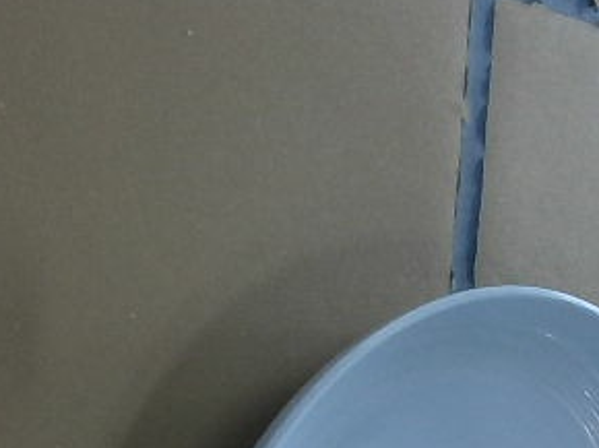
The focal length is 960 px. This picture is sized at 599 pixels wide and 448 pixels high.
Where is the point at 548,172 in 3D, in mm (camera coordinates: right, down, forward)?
(80, -17, 312)

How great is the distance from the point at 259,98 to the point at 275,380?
0.075 m

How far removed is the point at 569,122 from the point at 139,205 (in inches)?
6.12

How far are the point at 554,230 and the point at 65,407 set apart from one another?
0.169 metres

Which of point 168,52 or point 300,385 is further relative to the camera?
point 300,385

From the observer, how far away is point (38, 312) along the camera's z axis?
219 mm

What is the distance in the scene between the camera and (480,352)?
0.914ft

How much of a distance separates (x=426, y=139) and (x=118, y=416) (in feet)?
0.394

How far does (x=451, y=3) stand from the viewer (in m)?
0.289

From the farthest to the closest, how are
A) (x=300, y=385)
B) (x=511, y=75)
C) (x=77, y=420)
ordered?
(x=511, y=75), (x=300, y=385), (x=77, y=420)

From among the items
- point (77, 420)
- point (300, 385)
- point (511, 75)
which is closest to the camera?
point (77, 420)

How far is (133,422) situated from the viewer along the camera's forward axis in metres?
0.232

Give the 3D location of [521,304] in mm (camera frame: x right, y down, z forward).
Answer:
(61, 22, 268)

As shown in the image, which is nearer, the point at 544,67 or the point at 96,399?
the point at 96,399

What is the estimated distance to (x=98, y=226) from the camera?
0.744 ft

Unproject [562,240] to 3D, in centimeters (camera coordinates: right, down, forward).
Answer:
(8.5, 0.5, 31.5)

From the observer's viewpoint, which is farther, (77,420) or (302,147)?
(302,147)

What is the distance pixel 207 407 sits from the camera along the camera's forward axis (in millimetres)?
243

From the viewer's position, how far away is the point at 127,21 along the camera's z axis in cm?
23.1

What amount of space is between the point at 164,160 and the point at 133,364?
0.165 ft

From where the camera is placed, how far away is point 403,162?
0.279 meters

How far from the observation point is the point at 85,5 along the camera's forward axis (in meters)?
0.225

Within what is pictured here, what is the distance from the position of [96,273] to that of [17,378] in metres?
0.030
